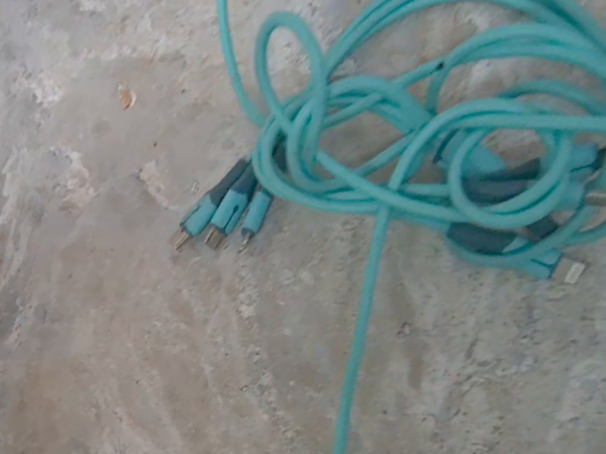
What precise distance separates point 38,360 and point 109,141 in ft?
0.303

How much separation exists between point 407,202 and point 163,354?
0.331 feet

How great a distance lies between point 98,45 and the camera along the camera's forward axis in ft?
0.957

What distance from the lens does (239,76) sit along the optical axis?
10.60 inches

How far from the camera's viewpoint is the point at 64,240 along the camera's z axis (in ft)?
0.855

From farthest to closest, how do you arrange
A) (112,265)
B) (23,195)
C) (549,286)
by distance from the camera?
1. (23,195)
2. (112,265)
3. (549,286)

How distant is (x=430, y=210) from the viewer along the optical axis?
196 mm

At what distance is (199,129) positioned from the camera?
26.5 centimetres

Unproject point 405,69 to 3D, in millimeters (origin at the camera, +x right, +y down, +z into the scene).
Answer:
(32, -48, 254)

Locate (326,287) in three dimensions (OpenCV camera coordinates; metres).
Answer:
(0.007, 0.021, 0.230)

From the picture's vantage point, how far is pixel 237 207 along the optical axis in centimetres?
24.2

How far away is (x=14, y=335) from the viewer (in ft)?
0.817

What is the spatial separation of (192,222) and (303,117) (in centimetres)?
5.9

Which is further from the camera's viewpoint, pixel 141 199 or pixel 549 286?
pixel 141 199

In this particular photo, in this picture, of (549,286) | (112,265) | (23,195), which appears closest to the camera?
(549,286)

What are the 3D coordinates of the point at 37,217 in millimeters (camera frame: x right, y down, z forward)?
(-116, -5, 267)

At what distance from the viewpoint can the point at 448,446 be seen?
0.667 feet

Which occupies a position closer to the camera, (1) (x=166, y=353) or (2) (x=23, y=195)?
(1) (x=166, y=353)

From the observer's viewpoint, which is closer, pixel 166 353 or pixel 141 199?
pixel 166 353

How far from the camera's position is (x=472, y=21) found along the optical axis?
0.836 feet

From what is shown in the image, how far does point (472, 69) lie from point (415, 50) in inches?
0.83
